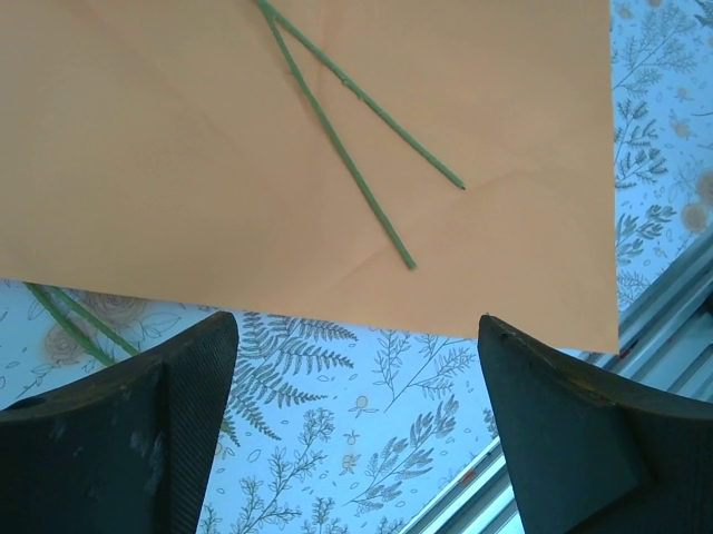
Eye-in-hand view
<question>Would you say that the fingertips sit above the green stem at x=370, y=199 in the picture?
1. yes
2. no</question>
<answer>2</answer>
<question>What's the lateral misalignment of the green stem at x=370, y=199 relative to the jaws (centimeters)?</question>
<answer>right by 1.1 cm</answer>
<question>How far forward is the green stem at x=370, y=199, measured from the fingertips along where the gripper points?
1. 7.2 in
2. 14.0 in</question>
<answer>1</answer>
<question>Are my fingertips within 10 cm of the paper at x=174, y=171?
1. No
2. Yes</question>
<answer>1</answer>
